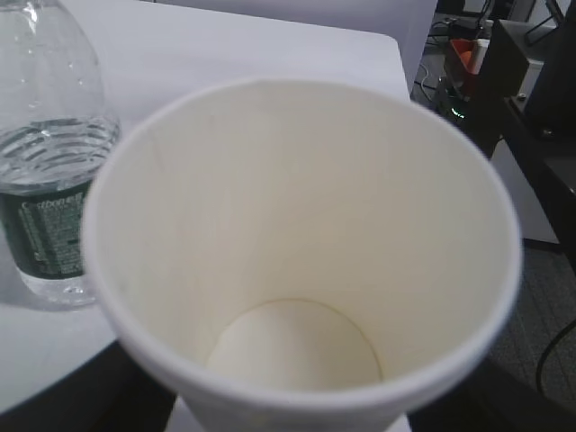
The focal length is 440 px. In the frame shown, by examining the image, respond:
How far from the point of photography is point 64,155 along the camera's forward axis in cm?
18.3

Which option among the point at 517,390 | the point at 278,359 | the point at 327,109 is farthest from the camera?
the point at 278,359

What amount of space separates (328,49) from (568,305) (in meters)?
1.03

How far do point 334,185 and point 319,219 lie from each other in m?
0.01

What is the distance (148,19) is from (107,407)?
2.025 feet

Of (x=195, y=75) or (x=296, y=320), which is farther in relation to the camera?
(x=195, y=75)

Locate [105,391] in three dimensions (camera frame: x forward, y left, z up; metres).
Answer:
(0.071, 0.029, -0.030)

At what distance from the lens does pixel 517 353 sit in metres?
1.05

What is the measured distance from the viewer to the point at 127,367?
0.254 ft

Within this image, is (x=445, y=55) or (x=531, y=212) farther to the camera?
(x=445, y=55)

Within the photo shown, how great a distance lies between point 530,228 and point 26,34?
1.43 meters

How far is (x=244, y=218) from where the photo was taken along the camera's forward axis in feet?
0.39

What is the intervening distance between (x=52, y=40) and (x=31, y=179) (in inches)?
2.16

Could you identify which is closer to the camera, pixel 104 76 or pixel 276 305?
pixel 276 305

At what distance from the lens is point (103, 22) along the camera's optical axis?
573mm

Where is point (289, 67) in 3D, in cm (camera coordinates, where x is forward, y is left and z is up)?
(51.1, -0.1, 15.5)

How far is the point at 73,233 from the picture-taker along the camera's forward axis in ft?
0.65

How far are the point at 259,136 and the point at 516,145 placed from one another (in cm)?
33.6

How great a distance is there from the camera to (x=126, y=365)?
0.08m

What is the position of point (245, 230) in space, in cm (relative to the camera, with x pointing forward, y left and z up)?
(12.2, 1.2, -0.8)

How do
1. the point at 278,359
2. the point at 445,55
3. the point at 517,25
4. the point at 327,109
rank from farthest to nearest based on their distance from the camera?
1. the point at 445,55
2. the point at 517,25
3. the point at 278,359
4. the point at 327,109

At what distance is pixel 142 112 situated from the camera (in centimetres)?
39.7

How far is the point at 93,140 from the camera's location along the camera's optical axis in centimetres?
18.9
